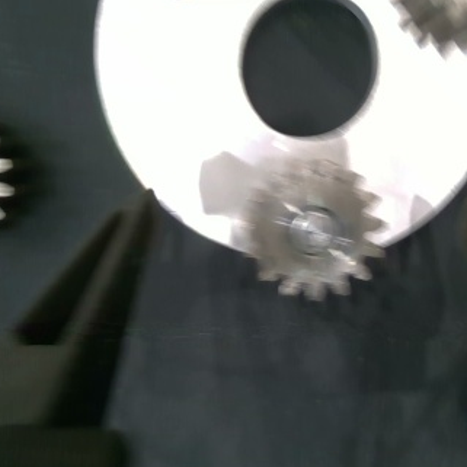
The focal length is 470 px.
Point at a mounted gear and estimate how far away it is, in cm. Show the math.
Pixel: (309, 221)
Opposite edges: (249, 240), (380, 220)
Apparent span = sqrt((380 - 249)^2 + (240 - 220)^2) = 133 px
True span ≈ 3.7 cm
Depth = focal length * true span / apparent span = 470 * 3.7 / 133 = 13.1 cm
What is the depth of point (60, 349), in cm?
7.8
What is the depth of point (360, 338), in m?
0.184
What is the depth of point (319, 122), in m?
0.171
